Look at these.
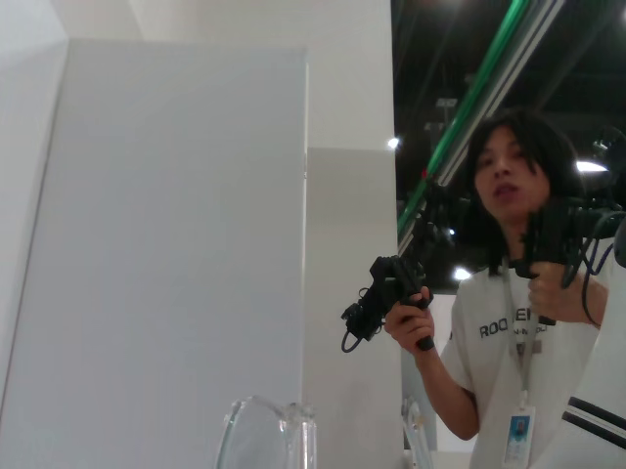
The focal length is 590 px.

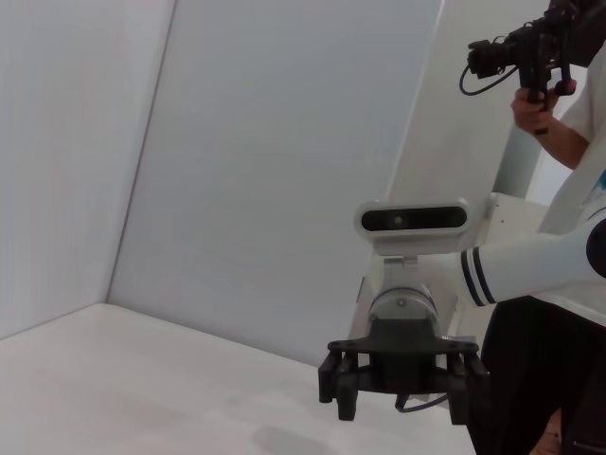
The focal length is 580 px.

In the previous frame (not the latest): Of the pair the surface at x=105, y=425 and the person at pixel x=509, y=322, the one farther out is the person at pixel x=509, y=322.
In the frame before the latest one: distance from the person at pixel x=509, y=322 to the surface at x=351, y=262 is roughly 34 inches
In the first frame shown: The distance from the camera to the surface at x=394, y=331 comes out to 41 inches.
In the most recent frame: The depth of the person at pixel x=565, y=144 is 42 inches.
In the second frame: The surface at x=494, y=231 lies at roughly 72 inches from the camera.
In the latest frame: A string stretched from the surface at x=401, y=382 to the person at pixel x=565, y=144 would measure 30 inches.
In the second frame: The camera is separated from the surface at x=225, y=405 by 27 inches.
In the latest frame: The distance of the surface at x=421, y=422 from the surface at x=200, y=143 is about 21 inches.
